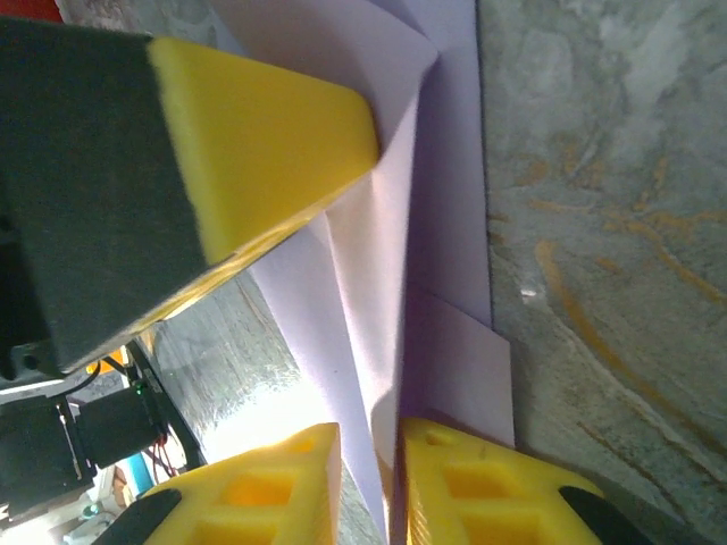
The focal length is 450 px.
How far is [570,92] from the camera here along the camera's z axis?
0.191 ft

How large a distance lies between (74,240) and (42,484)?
1.263 ft

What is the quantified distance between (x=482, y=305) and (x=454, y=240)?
1.3 cm

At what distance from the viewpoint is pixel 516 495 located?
68 mm

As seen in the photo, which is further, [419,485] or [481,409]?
[481,409]

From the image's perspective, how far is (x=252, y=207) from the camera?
0.216ft

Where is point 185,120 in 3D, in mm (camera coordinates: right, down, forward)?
(-24, -21, 60)

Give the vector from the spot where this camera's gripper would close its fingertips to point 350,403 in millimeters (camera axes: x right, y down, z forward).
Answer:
(-5, 2, 33)

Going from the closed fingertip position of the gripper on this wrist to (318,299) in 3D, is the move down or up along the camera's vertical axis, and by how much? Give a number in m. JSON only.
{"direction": "up", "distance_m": 0.028}

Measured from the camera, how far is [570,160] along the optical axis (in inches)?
2.38

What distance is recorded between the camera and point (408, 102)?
3.11 inches

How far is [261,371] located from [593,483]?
0.451ft

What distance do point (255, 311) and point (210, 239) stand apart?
4.38 inches

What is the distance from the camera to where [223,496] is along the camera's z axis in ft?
0.22

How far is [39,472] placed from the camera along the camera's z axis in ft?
1.13

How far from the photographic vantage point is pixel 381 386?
101mm

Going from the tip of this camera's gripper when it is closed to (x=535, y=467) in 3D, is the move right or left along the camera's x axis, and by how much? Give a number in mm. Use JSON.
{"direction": "right", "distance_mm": 26}

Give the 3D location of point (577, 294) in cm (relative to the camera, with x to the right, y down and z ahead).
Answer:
(3.1, 0.3, 6.5)

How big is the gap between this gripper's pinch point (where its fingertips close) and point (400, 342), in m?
0.02

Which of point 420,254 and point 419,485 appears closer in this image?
point 419,485

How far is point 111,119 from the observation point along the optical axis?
62 mm

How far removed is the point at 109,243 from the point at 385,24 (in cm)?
5.9

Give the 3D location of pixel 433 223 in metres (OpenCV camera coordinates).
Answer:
(0.013, -0.009, 0.084)

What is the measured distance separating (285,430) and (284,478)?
11.5 cm
